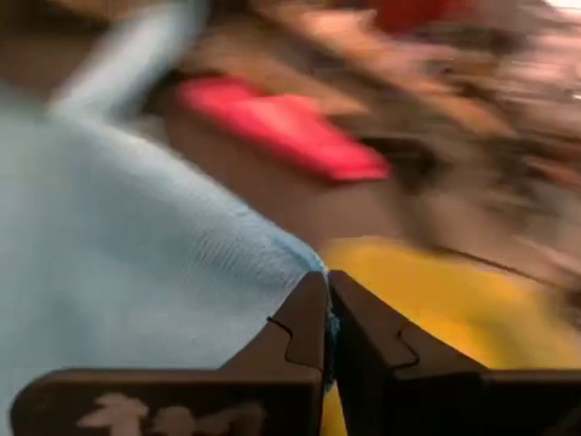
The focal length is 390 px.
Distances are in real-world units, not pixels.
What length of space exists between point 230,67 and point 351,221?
0.266m

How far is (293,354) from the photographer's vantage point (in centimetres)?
6.1

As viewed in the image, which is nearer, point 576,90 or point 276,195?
point 276,195

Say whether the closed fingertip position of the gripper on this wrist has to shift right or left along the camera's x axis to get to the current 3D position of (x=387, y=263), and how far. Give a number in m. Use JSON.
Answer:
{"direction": "right", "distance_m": 0.077}

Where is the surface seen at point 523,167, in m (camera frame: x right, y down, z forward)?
(1.918, -0.413, 3.226)

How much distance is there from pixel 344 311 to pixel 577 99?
3785mm

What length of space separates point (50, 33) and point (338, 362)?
0.472m

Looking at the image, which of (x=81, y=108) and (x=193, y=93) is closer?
(x=81, y=108)

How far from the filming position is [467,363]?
59mm

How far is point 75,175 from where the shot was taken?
0.259 m

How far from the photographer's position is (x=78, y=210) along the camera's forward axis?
0.815 ft

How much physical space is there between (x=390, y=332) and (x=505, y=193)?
12.188ft

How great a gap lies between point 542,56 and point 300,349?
3.788 m

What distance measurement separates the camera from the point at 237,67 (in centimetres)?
53.5

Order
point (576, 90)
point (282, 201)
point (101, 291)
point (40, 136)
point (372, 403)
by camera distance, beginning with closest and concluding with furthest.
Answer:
point (372, 403) → point (101, 291) → point (40, 136) → point (282, 201) → point (576, 90)

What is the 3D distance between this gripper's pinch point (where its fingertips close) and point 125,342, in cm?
14.9

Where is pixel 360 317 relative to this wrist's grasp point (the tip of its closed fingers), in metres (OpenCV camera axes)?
(0.004, 0.000, -0.034)

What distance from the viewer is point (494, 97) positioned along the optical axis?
3.182 m

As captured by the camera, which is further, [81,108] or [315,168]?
[315,168]

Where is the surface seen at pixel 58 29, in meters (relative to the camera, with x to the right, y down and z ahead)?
(-0.252, -0.204, 0.420)

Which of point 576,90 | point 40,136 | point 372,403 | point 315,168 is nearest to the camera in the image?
point 372,403

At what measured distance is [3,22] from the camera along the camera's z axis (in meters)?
0.377

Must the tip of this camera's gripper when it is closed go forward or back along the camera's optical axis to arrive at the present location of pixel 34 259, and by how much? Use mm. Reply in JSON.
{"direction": "forward", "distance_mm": 114}

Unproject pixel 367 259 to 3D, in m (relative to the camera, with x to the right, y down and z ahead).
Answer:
(0.066, 0.036, 0.340)

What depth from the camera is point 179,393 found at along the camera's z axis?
35 mm

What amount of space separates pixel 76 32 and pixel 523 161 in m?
3.527

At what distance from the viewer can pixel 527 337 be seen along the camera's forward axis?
1.257 feet
